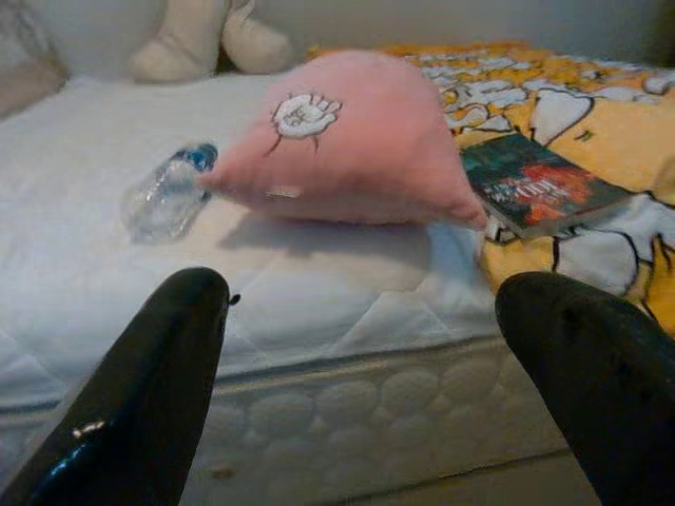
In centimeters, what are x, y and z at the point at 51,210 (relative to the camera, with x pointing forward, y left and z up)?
(54.2, 35.9, 5.0)

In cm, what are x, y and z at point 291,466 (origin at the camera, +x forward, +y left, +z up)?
(46.5, 4.8, -23.4)

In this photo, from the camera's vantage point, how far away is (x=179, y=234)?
47.7 cm

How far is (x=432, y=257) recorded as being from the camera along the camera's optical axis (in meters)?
0.450

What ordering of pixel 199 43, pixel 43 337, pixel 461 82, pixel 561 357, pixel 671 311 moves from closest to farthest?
pixel 561 357, pixel 43 337, pixel 671 311, pixel 461 82, pixel 199 43

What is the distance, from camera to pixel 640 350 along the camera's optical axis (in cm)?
6.5

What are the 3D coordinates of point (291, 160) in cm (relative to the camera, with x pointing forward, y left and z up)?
(39.9, 4.1, 8.3)

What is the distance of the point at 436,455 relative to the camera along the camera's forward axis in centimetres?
51.0

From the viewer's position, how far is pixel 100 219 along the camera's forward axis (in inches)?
20.34

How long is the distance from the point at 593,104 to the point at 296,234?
0.453 m

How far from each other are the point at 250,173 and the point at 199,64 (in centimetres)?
100.2

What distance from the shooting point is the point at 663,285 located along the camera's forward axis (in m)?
0.445

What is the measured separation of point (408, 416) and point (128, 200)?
0.432 metres

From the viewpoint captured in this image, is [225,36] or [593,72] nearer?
[593,72]

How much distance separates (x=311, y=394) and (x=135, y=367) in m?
0.383

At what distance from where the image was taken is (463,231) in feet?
1.573

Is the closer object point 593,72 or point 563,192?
point 563,192

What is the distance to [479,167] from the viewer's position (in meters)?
0.559

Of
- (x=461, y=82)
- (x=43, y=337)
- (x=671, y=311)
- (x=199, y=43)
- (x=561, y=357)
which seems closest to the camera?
(x=561, y=357)

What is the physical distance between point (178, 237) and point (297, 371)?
198 millimetres

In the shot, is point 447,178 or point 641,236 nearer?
point 447,178

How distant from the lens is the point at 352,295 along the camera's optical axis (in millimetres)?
419

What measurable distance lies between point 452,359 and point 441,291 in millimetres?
74
